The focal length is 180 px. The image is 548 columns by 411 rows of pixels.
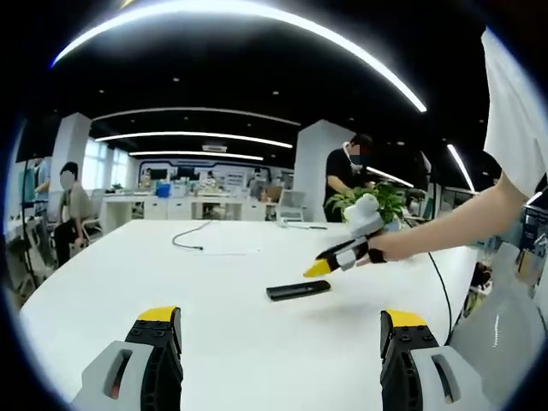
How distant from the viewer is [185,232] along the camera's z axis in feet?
2.488

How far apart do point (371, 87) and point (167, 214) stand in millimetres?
3398

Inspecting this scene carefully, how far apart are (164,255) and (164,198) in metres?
2.623

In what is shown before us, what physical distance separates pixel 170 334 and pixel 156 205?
271.9cm

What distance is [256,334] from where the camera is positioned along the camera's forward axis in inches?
9.68

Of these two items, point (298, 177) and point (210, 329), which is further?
point (298, 177)

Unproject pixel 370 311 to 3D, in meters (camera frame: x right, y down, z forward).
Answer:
(0.181, 0.187, 0.315)

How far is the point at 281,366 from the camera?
0.603 feet

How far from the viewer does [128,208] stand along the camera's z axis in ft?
7.655

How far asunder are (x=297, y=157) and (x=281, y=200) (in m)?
1.554

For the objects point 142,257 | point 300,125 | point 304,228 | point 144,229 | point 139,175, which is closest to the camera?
point 142,257

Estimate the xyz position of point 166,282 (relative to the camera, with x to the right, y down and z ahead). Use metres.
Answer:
(-0.271, 0.141, 0.337)

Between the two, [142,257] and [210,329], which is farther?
[142,257]

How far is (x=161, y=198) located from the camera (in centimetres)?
239.4

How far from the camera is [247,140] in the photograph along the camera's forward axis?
16.304 ft

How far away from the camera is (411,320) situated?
75mm

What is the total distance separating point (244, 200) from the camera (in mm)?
2740

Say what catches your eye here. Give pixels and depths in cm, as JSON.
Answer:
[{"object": "white table", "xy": [231, 282], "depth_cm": 39.7}]
